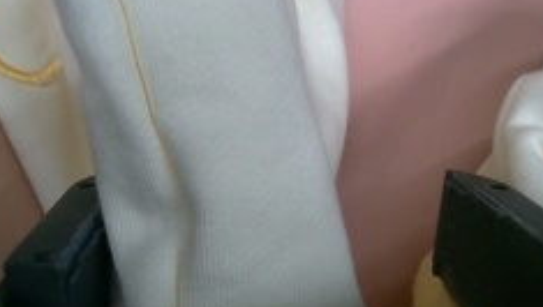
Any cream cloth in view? yes
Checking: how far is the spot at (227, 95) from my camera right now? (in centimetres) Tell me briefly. The range from the camera to the spot at (227, 95) is 7.2 cm.
